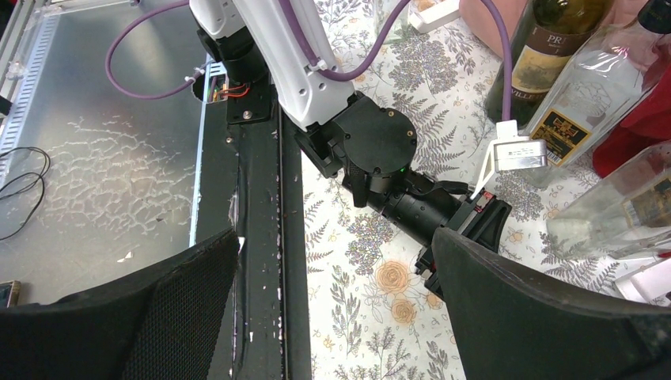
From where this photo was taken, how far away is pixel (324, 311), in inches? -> approx. 16.6 inches
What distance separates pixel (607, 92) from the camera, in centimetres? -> approx. 28.5 centimetres
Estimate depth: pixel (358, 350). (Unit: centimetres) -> approx. 39.9 centimetres
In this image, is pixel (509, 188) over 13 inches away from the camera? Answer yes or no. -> yes
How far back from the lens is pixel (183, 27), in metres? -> approx. 0.652 metres
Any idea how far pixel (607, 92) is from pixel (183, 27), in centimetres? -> approx. 68.1 centimetres
